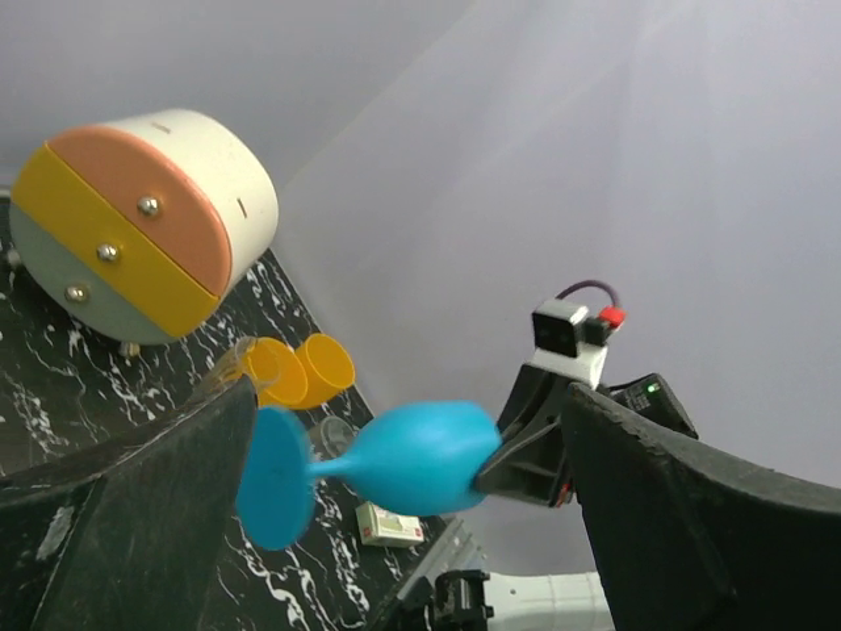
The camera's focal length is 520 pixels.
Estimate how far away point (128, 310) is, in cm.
57.3
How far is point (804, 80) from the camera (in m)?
0.659
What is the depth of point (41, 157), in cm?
50.1
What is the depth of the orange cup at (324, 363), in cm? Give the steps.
Real span ≈ 9.2 cm
Edge pixels: (320, 404), (328, 336)
Apparent span = √((328 - 320)² + (404 - 336)²) = 68 px
Distance = focal length × real span / apparent span = 520 × 9.2 / 68 = 70.4 cm
